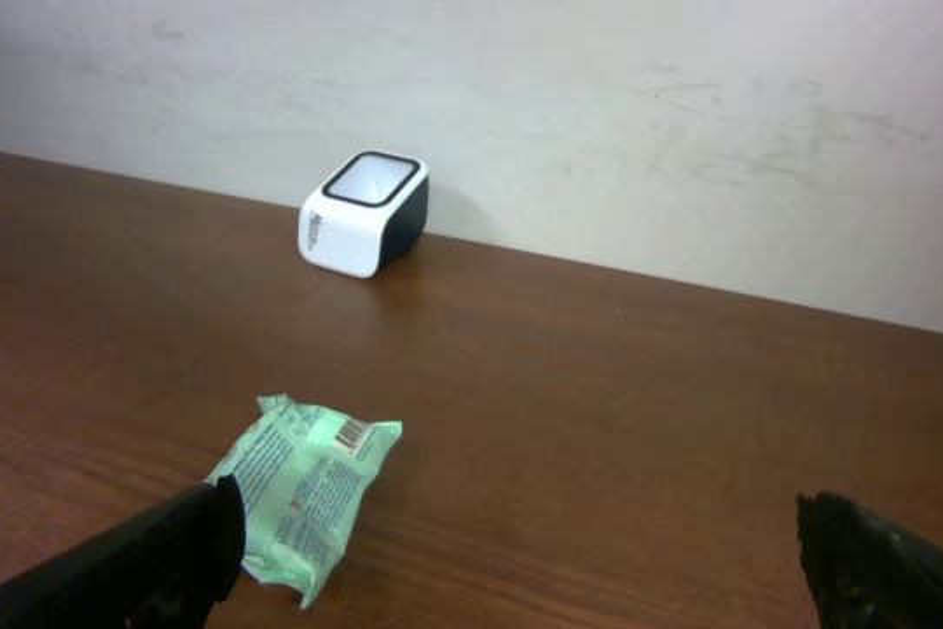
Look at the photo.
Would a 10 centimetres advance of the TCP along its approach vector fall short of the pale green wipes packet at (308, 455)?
yes
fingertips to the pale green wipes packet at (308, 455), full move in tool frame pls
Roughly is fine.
left by 10 centimetres; down by 11 centimetres; forward by 16 centimetres
